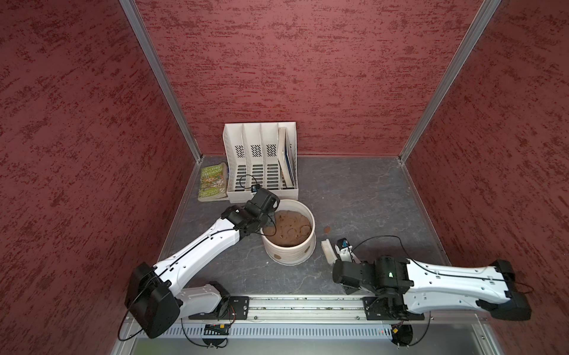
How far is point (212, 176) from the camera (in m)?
1.09
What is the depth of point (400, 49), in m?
0.83
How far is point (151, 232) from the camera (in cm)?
86.3
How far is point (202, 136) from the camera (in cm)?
117.1
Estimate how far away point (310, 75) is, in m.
0.90
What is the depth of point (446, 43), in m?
0.82
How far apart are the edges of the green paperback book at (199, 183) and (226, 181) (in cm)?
13.8
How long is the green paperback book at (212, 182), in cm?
21.9
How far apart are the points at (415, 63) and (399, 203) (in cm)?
61.8
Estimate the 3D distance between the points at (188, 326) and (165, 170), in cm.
61.9
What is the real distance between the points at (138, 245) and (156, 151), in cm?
37.2
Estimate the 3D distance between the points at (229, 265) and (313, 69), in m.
0.87
